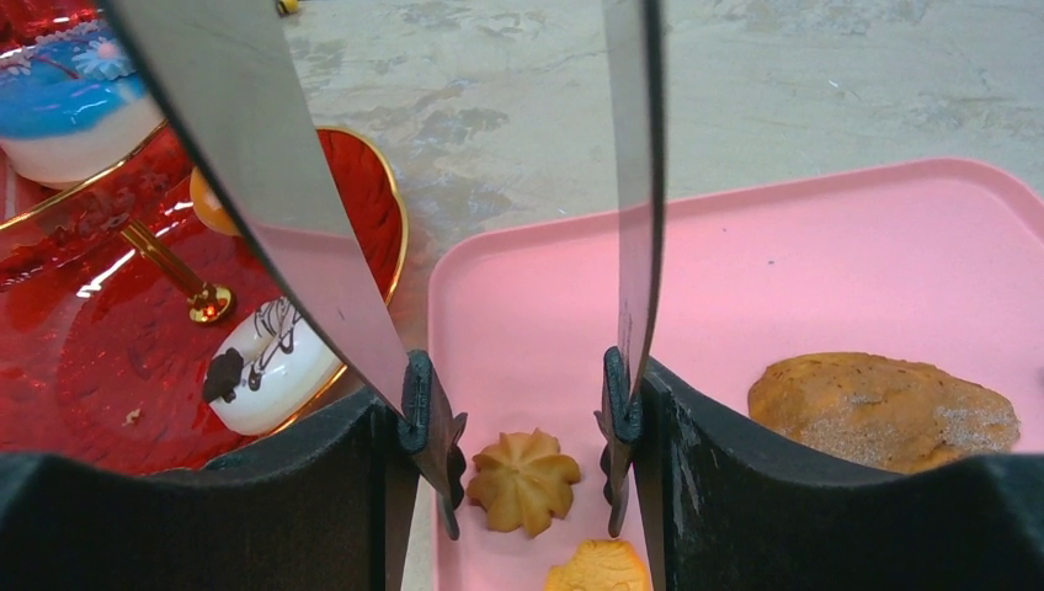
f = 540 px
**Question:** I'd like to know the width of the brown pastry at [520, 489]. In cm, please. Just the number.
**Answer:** 3.7

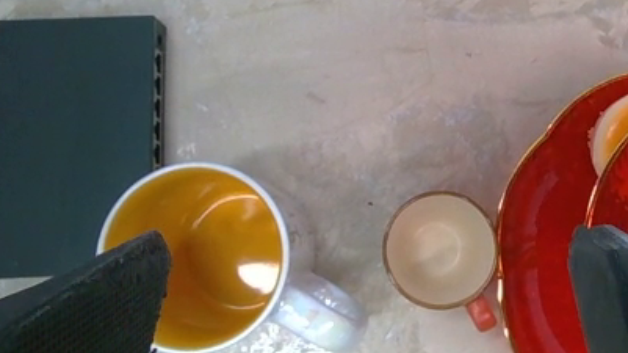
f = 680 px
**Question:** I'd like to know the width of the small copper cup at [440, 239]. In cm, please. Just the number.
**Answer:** 6.3

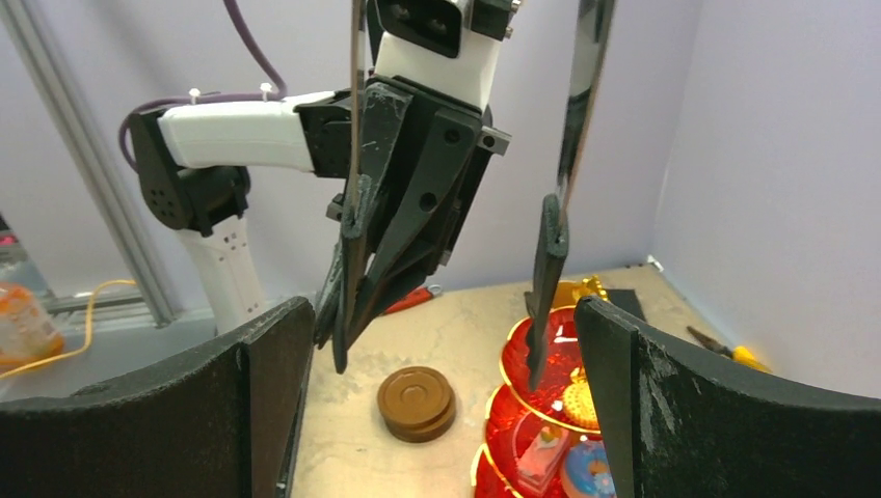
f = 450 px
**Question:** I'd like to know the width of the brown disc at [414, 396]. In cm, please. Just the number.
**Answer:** 10.6

